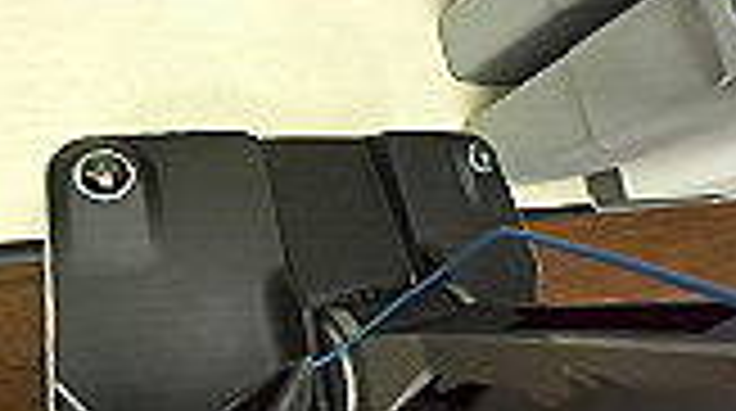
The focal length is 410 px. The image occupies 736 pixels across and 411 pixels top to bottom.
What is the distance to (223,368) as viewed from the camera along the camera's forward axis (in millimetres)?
424

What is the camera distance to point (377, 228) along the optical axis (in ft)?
1.944

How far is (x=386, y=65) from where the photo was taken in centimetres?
100.8

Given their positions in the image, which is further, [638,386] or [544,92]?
[544,92]

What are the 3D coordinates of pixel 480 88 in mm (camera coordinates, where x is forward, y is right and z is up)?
(1118, 309, 322)

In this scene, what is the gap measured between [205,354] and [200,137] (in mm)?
247

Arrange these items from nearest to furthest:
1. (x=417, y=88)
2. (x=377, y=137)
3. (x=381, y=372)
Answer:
(x=381, y=372) < (x=377, y=137) < (x=417, y=88)

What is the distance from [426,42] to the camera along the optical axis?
3.662 feet

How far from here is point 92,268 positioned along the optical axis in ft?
1.328

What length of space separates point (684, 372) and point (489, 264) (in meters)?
0.460

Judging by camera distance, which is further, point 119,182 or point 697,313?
point 119,182

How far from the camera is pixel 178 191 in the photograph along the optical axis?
46.1cm

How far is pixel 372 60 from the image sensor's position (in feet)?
3.252

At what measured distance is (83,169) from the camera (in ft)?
1.370

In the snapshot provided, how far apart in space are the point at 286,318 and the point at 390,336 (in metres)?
0.151

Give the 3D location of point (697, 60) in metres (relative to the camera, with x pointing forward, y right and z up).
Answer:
(0.646, 0.524, 0.230)

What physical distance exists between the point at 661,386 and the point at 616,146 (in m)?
0.697

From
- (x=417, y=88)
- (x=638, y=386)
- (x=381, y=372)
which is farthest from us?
(x=417, y=88)

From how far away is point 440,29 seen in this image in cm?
107.3

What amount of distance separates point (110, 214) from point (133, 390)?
0.575 feet

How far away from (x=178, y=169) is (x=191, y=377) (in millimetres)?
224

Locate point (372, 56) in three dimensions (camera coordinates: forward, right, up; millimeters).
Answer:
(994, 11, 363)

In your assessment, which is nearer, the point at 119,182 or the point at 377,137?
the point at 119,182
